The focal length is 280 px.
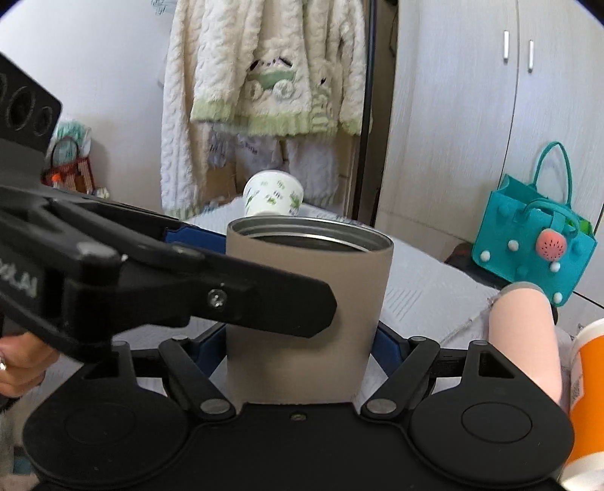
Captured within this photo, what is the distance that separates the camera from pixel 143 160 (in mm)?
1162

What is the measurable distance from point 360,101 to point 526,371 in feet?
2.541

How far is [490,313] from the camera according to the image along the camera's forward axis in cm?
19.6

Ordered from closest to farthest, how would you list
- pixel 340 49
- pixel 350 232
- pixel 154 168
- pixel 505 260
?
pixel 350 232
pixel 505 260
pixel 340 49
pixel 154 168

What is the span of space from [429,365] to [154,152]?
4.776 ft

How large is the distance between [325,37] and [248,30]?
23.2cm

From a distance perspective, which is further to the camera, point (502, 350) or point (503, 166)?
point (503, 166)

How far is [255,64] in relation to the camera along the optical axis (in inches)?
20.38

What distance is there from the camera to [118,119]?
0.961 meters

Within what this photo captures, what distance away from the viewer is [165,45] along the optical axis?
91.9 centimetres

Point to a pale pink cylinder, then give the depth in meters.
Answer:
(525, 336), 0.138 meters

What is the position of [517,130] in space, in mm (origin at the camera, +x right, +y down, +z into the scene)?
(575, -343, 500)

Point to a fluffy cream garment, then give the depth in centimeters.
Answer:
(264,76), 53.0 centimeters

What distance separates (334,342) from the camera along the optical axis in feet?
0.319

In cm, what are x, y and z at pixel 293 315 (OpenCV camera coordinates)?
(-0.1, 1.4, 7.5)

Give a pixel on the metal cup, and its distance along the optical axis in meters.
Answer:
[308, 302], 0.076 meters

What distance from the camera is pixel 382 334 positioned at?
11.3 cm

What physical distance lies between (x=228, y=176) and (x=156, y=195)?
0.392 metres

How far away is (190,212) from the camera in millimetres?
872

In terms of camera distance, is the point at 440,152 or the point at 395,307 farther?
the point at 440,152
